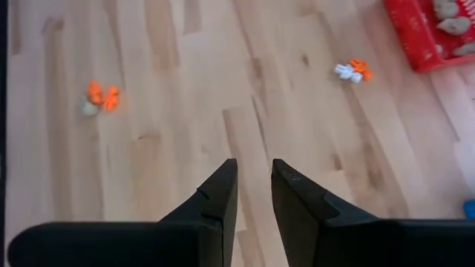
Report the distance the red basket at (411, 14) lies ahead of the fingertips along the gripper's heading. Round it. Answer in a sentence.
The approach-axis offset between the TCP and the red basket at (411, 14) is 22 cm.
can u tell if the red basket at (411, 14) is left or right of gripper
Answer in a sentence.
The lateral correction needed for the red basket at (411, 14) is to the right.
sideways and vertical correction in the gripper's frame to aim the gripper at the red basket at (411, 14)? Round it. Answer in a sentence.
In the gripper frame, pointing the fingers straight at the red basket at (411, 14) calls for a shift of 20 cm to the right and 9 cm up.
